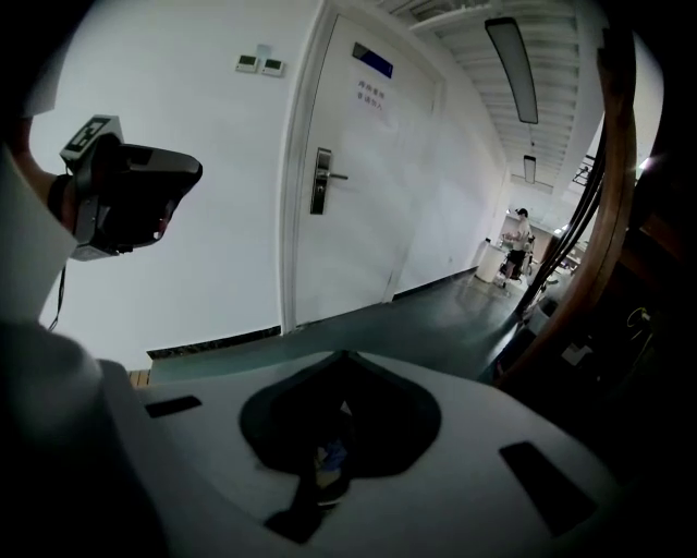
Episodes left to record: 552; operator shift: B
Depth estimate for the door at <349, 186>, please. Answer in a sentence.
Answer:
The camera is 0.84 m from the door at <349, 186>.
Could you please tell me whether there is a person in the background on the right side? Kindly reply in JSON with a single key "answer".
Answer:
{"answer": "yes"}
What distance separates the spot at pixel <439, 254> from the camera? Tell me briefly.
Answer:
1.81 m, roughly.
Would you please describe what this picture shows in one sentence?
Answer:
A wide-angle view from a gripper shows an indoor hallway with white walls, a closed door, a dark handheld device at the left, and someone standing farther down the room.
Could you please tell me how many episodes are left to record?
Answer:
552 episodes
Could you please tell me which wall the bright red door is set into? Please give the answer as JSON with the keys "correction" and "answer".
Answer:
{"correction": "The door is white, not bright red.", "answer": "It is set into the white wall."}
